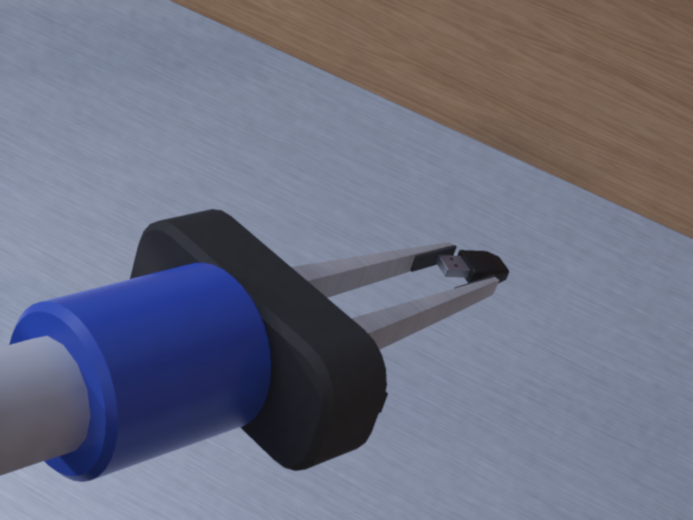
Input: What's the z-distance of the USB stick at (473, 265) from the camera (millimetres)?
Output: 684 mm.
Input: Which of point (494, 259) and point (416, 345) is the camera farther from?
Output: Point (416, 345).
Input: Straight-line distance, the USB stick at (473, 265) to point (494, 259) (millimetres)?
Output: 15 mm.
Input: Tell me the distance between point (416, 345) and point (352, 198). I need it in millimetres.
Output: 119 mm.
Input: For this image, determine the depth of point (676, 259). I need it in millimetres.
Output: 967 mm.
